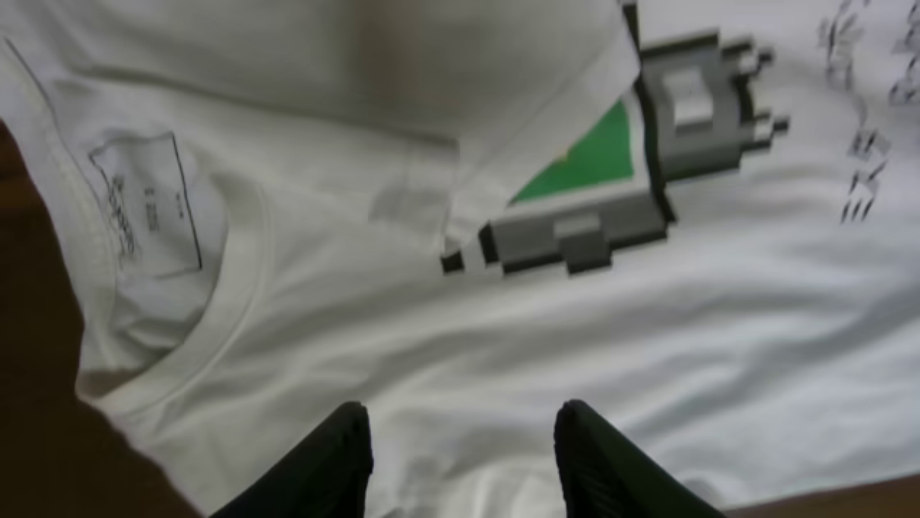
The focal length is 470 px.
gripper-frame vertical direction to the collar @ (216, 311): Down
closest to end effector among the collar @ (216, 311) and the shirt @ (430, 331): The shirt
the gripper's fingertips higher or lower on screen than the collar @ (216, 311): Lower
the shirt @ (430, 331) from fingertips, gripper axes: 1.3 cm to the left, 4.4 cm down and 9.5 cm forward
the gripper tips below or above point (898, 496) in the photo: Above
